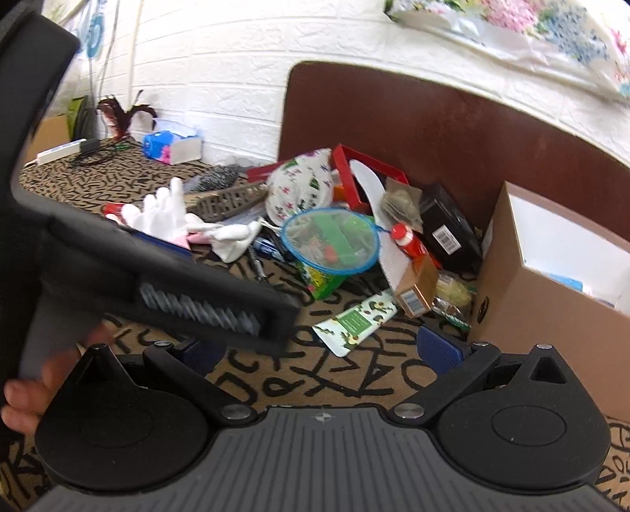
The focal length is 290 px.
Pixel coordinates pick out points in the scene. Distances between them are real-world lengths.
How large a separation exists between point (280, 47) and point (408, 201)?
41.9 cm

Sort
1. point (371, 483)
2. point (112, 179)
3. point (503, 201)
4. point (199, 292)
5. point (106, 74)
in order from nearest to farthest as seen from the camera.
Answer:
point (371, 483), point (199, 292), point (503, 201), point (112, 179), point (106, 74)

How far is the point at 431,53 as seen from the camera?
0.37m

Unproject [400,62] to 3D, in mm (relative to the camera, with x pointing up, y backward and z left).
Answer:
(322, -403, -129)

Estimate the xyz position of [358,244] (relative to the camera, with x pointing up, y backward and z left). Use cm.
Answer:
(1.1, -28.2, -3.4)

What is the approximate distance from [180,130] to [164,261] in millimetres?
730

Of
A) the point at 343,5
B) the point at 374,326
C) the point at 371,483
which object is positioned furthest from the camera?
the point at 343,5

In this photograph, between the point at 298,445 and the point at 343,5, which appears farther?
the point at 343,5

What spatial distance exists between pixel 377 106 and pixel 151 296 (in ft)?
1.55

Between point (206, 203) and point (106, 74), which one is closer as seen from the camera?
point (206, 203)

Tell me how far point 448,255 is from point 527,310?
18.9 cm

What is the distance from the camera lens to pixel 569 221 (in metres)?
0.34

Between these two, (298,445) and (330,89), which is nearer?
(298,445)

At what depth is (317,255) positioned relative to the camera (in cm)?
26.1

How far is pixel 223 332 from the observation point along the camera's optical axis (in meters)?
0.08

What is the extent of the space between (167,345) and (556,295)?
238 millimetres

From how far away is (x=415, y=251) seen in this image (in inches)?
13.15

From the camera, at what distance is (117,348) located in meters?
0.20

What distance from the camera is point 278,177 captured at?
35.6cm

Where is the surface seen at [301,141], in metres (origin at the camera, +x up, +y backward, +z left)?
(0.217, -0.534, 0.042)

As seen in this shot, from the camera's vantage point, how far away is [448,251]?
0.37 metres

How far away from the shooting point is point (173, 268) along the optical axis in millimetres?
72

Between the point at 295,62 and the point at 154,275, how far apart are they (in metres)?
0.56
